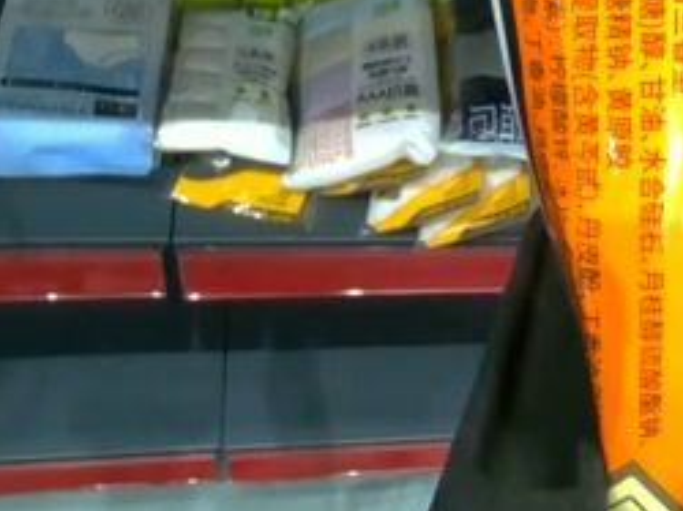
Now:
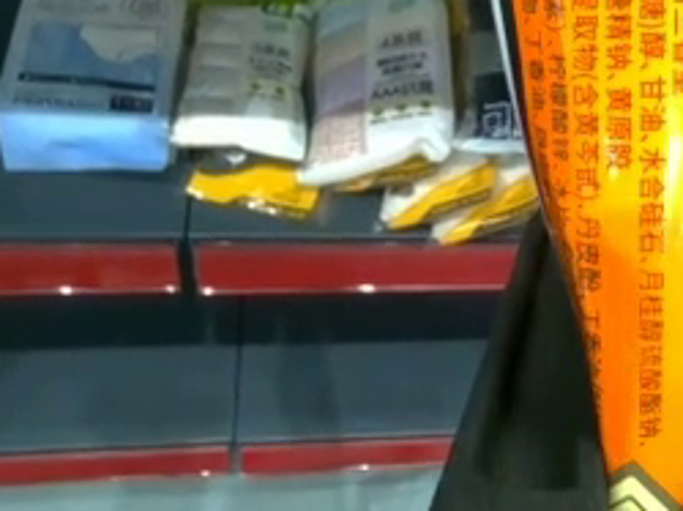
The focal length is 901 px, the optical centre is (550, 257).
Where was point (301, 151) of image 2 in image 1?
[287, 155]
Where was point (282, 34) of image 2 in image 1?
[268, 38]
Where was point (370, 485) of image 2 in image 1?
[359, 491]
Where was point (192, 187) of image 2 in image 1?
[177, 192]
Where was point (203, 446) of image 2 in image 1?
[191, 454]
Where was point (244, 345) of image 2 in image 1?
[231, 351]
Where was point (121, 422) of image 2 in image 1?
[107, 430]
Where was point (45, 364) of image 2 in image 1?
[29, 373]
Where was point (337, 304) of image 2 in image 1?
[324, 309]
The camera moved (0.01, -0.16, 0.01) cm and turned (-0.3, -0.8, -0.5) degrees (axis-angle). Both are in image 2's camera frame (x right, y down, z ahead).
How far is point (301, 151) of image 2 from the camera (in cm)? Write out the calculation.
In image 1: (287, 155)
Lens distortion: small
Corrected for the turn = (287, 155) rotated by (0.3, 0.8, 0.5) degrees = (301, 148)
Parallax in y = 148 − 151 = -3 px, too small to triangulate
Depth ≈ 70.4 cm
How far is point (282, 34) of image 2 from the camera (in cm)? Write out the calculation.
In image 1: (268, 38)
Lens distortion: small
Corrected for the turn = (268, 38) rotated by (0.3, 0.8, 0.5) degrees = (283, 32)
Parallax in y = 32 − 34 = -2 px, too small to triangulate
Depth ≈ 75.8 cm
